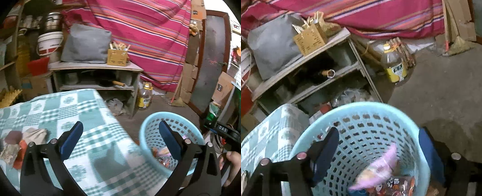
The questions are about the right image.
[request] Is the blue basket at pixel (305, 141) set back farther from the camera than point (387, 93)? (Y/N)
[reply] N
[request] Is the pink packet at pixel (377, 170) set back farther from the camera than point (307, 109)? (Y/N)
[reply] N
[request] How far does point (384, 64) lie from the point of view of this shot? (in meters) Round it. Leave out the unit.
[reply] 1.01
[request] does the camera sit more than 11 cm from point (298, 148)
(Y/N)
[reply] Y
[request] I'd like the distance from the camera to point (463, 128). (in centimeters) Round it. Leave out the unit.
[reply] 58
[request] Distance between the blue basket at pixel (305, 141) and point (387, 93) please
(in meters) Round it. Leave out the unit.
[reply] 0.86
